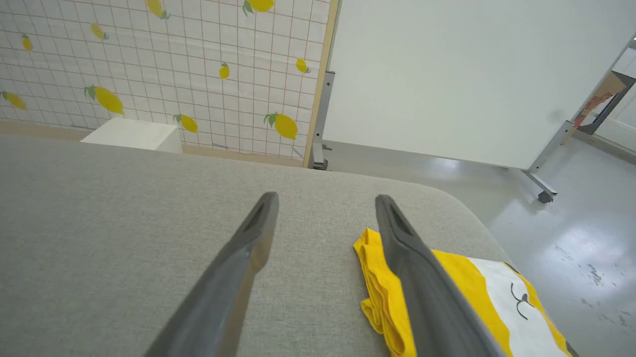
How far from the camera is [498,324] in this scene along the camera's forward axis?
0.237 m

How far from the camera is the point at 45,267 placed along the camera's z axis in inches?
8.06

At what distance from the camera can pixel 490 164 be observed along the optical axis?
1.216 meters

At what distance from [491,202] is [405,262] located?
1.248m

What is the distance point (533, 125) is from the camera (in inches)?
42.77

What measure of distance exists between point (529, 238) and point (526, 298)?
2.890ft

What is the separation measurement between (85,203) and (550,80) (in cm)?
145.7

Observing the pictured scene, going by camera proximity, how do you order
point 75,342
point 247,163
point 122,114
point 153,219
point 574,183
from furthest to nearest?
1. point 574,183
2. point 122,114
3. point 247,163
4. point 153,219
5. point 75,342

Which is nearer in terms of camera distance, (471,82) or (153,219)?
(153,219)

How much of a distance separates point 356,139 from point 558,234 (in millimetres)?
922

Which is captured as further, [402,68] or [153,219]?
[402,68]

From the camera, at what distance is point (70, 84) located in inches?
29.44

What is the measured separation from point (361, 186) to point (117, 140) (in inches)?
30.19

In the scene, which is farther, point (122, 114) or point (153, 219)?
point (122, 114)

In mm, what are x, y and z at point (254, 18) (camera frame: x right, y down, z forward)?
(-177, -439, 669)

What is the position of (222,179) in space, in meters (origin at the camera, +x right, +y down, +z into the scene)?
(-0.137, 0.003, 0.352)

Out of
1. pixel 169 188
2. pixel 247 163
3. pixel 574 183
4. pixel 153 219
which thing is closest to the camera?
pixel 153 219

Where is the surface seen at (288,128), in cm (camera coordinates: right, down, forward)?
(-10.3, -17.4, 86.9)

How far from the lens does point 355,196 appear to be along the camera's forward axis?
0.380 meters

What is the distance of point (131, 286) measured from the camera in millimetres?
210

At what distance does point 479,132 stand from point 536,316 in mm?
1042

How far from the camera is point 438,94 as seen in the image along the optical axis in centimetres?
99.6

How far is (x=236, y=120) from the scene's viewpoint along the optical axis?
0.848m
